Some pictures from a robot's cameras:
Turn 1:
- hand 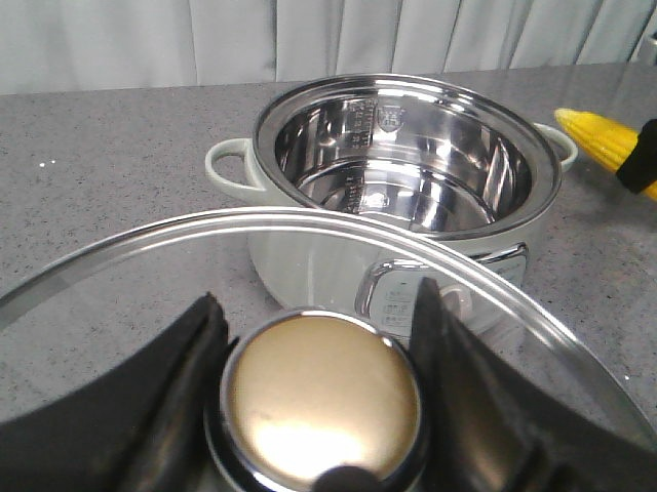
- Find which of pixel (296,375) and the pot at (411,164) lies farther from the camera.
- In this photo, of pixel (296,375) and the pot at (411,164), the more distant one is the pot at (411,164).
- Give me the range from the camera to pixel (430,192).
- Pixel (430,192) sits 48.7 cm from the camera.
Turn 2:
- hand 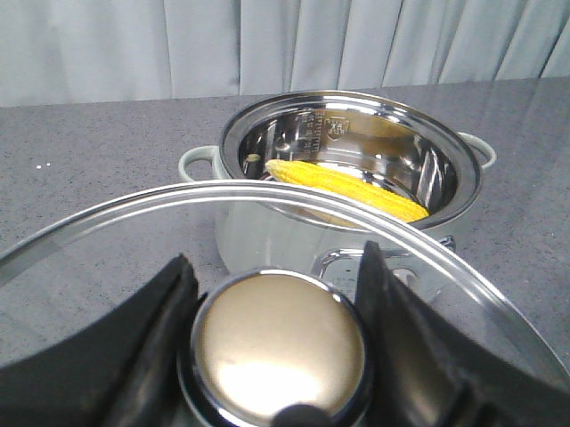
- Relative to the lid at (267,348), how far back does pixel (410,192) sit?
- How much farther pixel (410,192) is than the lid at (267,348) from the camera: 37.1 cm.
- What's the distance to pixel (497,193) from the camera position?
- Along the camera's viewing axis, pixel (497,193) is 59.2 cm out.
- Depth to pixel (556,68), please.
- Pixel (556,68) sits 95.8 cm from the camera.
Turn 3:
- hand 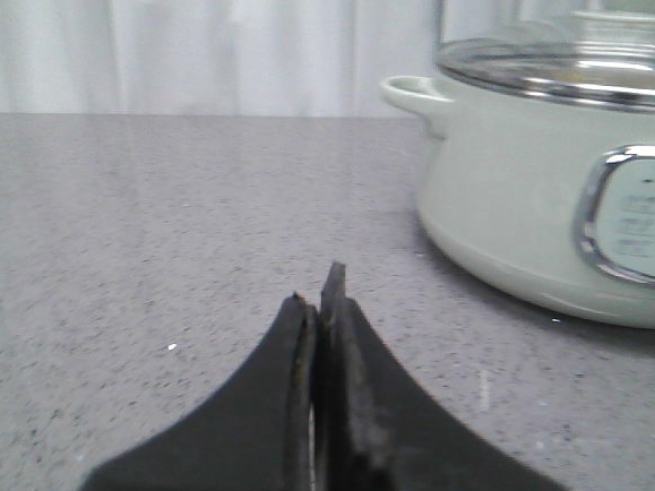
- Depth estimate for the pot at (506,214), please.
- The distance between the lens and the pot at (506,214) is 31.2 cm.
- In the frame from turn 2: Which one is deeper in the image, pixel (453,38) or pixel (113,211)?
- Of pixel (113,211) and pixel (453,38), the more remote from the camera is pixel (453,38).
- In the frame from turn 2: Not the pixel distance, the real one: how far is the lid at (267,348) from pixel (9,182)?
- The lid at (267,348) and pixel (9,182) sit about 55.5 cm from each other.
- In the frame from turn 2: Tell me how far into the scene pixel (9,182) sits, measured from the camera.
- Pixel (9,182) appears at a camera distance of 53.5 cm.
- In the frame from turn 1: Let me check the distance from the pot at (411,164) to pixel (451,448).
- A string stretched from the pot at (411,164) to pixel (451,448) would measure 42.2 cm.
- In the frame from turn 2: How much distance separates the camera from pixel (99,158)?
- Relative to the camera, pixel (99,158) sits at a depth of 59.0 cm.
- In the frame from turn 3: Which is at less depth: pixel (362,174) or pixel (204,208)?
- Between pixel (362,174) and pixel (204,208), the one closer to the camera is pixel (204,208).
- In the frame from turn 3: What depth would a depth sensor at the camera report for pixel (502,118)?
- From the lens, pixel (502,118) is about 29.8 cm away.
